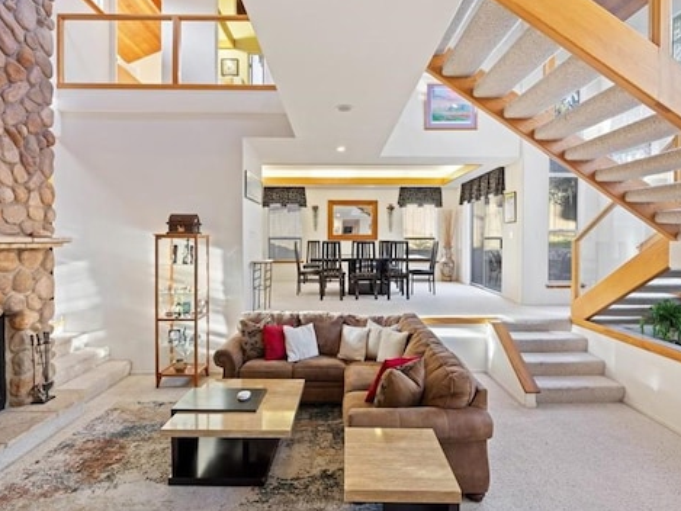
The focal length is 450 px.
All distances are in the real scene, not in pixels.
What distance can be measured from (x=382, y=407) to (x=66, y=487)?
200 cm

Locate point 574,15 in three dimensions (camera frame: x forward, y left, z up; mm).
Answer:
(2272, -1199, 1234)

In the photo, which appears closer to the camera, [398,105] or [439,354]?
[439,354]

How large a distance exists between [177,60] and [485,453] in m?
4.75

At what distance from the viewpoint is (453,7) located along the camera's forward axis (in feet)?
7.06

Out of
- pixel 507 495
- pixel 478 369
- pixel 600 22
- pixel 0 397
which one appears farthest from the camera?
pixel 478 369

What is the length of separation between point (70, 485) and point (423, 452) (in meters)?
2.20

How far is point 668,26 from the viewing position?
2.38 meters

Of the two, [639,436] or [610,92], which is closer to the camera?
[610,92]

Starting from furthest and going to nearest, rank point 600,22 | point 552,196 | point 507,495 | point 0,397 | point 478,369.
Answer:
point 552,196, point 478,369, point 0,397, point 507,495, point 600,22

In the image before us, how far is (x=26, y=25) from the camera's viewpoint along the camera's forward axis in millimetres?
3631

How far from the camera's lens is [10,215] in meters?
3.54

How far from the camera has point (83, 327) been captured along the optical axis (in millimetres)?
5048

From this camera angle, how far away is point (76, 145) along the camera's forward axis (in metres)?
4.98

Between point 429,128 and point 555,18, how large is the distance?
3.88 m

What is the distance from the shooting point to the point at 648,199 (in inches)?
146

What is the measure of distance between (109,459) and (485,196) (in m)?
6.83

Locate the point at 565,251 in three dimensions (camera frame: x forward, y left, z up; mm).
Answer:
(6560, -3298, 58)

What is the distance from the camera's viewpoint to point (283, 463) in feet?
9.99

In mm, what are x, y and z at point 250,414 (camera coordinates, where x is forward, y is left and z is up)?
(2966, 592, -1044)

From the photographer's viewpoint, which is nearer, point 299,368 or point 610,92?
point 610,92

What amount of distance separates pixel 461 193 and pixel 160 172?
20.9 ft

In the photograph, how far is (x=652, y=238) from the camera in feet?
13.9
